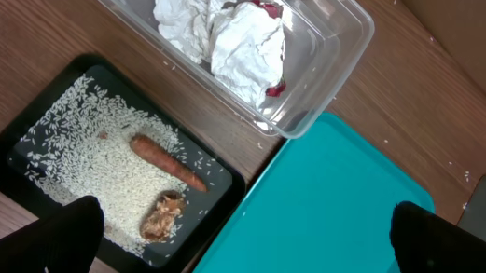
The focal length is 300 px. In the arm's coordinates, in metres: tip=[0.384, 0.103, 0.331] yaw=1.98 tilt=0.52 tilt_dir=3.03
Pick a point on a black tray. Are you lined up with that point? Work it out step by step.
Black tray: at (3, 161)
Where the gripper would land: (181, 128)
Error right in the image ~ -0.212 m
Error up in the image ~ -0.037 m
Image right, in the arm's axes = (cos(yaw), sin(yaw)) = (cos(1.98), sin(1.98)) = (-0.398, 0.917)
Image up, in the arm's axes = (-sin(yaw), cos(yaw)) = (-0.917, -0.398)
Move = error right * image right + error up * image up = -0.212 * (-0.398, 0.917) + (-0.037) * (-0.917, -0.398) = (0.118, -0.180) m
New position = tip + move = (0.384, 0.103) + (0.118, -0.180) = (0.502, -0.077) m
Length of the move = sqrt(0.118**2 + (-0.180)**2) = 0.215 m
Lined up (within 0.02 m)? 0.215 >= 0.02, so no
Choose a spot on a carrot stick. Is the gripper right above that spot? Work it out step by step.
Carrot stick: at (146, 148)
Where the gripper would land: (181, 128)
Error right in the image ~ -0.044 m
Error up in the image ~ -0.022 m
Image right, in the arm's axes = (cos(yaw), sin(yaw)) = (cos(1.98), sin(1.98)) = (-0.398, 0.917)
Image up, in the arm's axes = (-sin(yaw), cos(yaw)) = (-0.917, -0.398)
Move = error right * image right + error up * image up = -0.044 * (-0.398, 0.917) + (-0.022) * (-0.917, -0.398) = (0.038, -0.032) m
New position = tip + move = (0.384, 0.103) + (0.038, -0.032) = (0.422, 0.071) m
Length of the move = sqrt(0.038**2 + (-0.032)**2) = 0.050 m
Lined up (within 0.02 m)? 0.050 >= 0.02, so no
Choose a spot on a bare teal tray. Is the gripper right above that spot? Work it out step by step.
Bare teal tray: at (308, 225)
Where the gripper would land: (181, 128)
Error right in the image ~ 0.192 m
Error up in the image ~ -0.153 m
Image right, in the arm's axes = (cos(yaw), sin(yaw)) = (cos(1.98), sin(1.98)) = (-0.398, 0.917)
Image up, in the arm's axes = (-sin(yaw), cos(yaw)) = (-0.917, -0.398)
Move = error right * image right + error up * image up = 0.192 * (-0.398, 0.917) + (-0.153) * (-0.917, -0.398) = (0.064, 0.237) m
New position = tip + move = (0.384, 0.103) + (0.064, 0.237) = (0.448, 0.340) m
Length of the move = sqrt(0.064**2 + 0.237**2) = 0.245 m
Lined up (within 0.02 m)? 0.245 >= 0.02, so no
